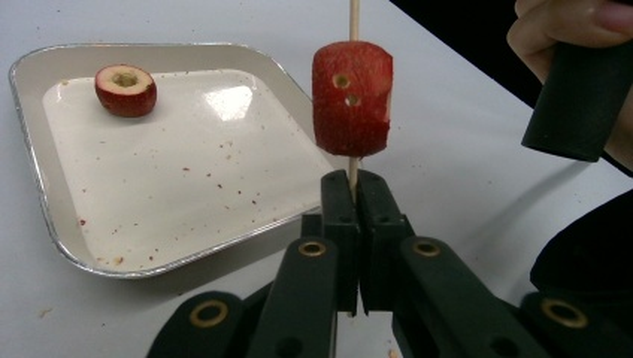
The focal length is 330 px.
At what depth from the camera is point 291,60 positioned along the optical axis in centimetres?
28.8

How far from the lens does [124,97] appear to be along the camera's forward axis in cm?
16.6

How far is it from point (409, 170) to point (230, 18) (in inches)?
8.60

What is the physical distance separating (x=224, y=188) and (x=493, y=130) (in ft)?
0.923

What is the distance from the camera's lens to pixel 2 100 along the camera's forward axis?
16.5cm

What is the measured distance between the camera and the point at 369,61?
0.235 feet

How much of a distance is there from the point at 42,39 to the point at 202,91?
10.3 centimetres

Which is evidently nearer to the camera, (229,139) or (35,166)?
(35,166)

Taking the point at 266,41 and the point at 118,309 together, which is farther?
the point at 266,41

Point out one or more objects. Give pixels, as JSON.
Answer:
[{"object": "thin pale wooden skewer", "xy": [354, 20]}, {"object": "square tray", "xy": [30, 158]}]

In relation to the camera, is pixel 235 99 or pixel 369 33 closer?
pixel 235 99

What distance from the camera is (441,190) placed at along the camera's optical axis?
0.233 metres

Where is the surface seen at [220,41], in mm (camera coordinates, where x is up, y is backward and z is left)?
(116, -271, 81)

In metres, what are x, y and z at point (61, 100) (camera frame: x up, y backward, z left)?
(0.042, -0.173, 0.138)

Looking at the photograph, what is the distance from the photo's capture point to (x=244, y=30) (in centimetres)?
29.6

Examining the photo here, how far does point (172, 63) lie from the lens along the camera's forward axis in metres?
0.217

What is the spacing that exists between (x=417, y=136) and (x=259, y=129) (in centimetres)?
13.6

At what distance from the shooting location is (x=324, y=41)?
33.8 cm
